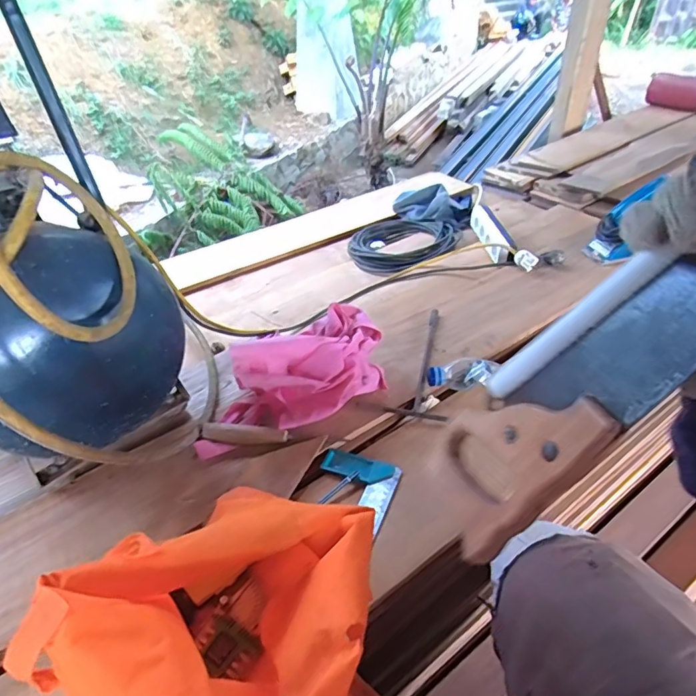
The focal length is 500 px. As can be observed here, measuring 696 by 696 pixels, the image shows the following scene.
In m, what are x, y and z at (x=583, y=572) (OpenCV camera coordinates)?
(0.243, 0.232, 0.517)

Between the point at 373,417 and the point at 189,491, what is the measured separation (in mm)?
293

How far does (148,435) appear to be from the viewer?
83.3 centimetres

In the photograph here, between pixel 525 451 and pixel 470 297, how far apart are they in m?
0.741

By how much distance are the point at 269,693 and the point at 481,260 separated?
109.5 cm

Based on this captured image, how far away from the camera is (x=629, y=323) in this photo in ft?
0.984

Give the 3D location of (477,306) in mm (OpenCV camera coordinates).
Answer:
(260, -84, 1005)

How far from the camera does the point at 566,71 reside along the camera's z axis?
2.149 m

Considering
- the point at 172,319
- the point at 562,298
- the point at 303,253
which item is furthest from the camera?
the point at 303,253

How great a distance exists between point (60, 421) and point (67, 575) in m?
0.260

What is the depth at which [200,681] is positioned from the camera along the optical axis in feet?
1.089

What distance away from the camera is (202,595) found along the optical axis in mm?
566

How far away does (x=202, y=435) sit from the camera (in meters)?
0.739

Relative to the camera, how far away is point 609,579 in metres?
0.503

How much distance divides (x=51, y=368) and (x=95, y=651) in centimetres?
35.0

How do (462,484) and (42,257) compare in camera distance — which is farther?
(42,257)

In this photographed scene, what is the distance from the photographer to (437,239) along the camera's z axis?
1373mm

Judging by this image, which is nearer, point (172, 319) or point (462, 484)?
point (462, 484)

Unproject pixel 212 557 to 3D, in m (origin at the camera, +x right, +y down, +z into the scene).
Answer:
(-0.115, 0.178, 0.423)

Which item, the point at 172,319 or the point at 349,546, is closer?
the point at 349,546

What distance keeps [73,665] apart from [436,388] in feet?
1.960

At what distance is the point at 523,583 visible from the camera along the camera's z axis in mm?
540

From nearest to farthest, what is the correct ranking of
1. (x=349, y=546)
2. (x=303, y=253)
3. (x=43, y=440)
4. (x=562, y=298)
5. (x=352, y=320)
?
(x=349, y=546) → (x=43, y=440) → (x=352, y=320) → (x=562, y=298) → (x=303, y=253)
